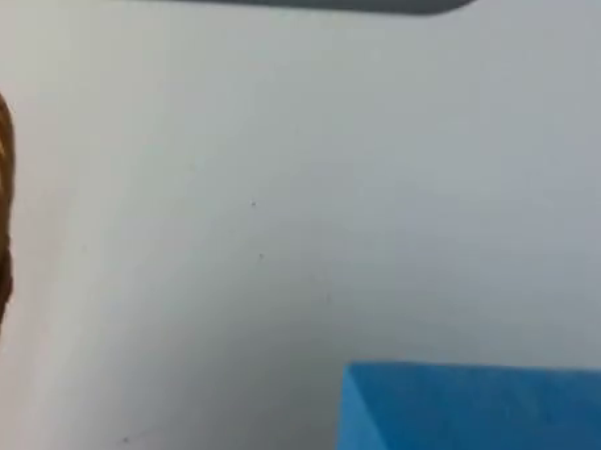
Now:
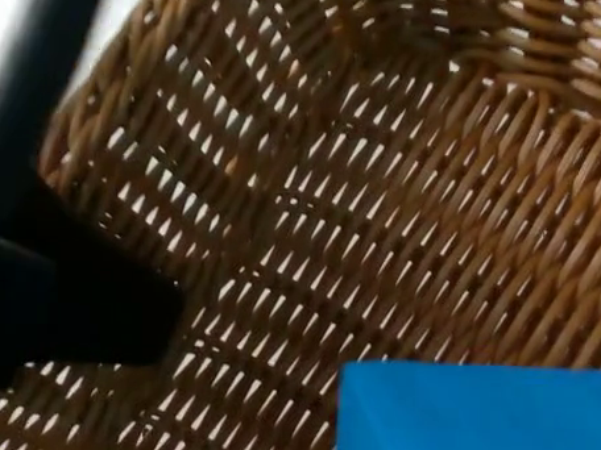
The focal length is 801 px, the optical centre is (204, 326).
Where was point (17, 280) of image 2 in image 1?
out of view
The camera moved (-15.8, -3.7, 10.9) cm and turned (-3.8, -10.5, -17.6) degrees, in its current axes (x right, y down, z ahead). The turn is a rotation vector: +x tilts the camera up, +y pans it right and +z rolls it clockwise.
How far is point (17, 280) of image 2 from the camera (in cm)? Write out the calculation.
Same point in image 1: out of view, so can't triangulate
Estimated depth: about 16.5 cm
